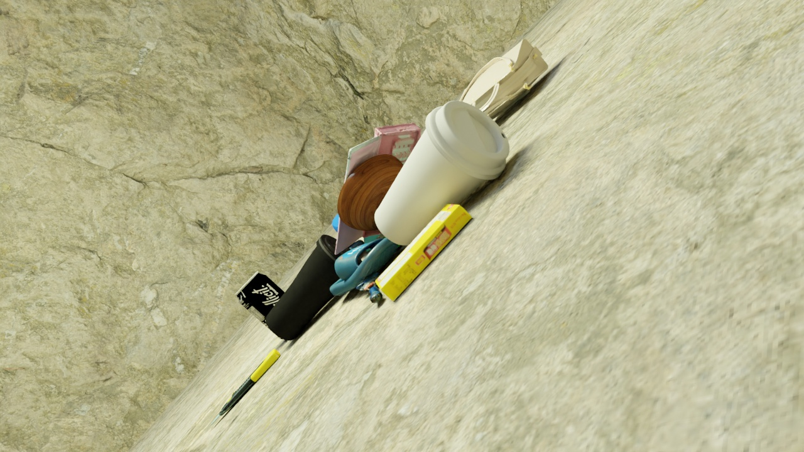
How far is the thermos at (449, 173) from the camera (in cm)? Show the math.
Edges: (375, 223), (501, 129)
Actual size across the view ≈ 23.4 cm
Size in pixels = √((501 − 375)² + (223 − 129)²) = 157 px
Focal length ≈ 580 px
Distance = focal length × actual size / size in pixels = 580 × 23.4 / 157 = 86.4 cm
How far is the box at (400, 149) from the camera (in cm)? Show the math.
Edges: (406, 123), (334, 254)
Actual size across the view ≈ 27.3 cm
Size in pixels = √((406 − 334)² + (254 − 123)²) = 149 px
Distance = focal length × actual size / size in pixels = 580 × 27.3 / 149 = 106.3 cm
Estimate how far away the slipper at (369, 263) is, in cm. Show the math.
Edges: (329, 288), (400, 246)
Actual size across the view ≈ 14.1 cm
Size in pixels = √((400 − 329)² + (288 − 246)²) = 82 px
Distance = focal length × actual size / size in pixels = 580 × 14.1 / 82 = 99.7 cm
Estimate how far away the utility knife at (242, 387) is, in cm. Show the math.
Edges: (278, 351), (211, 423)
Actual size across the view ≈ 19.4 cm
Size in pixels = √((278 − 211)² + (423 − 351)²) = 98 px
Distance = focal length × actual size / size in pixels = 580 × 19.4 / 98 = 114.8 cm
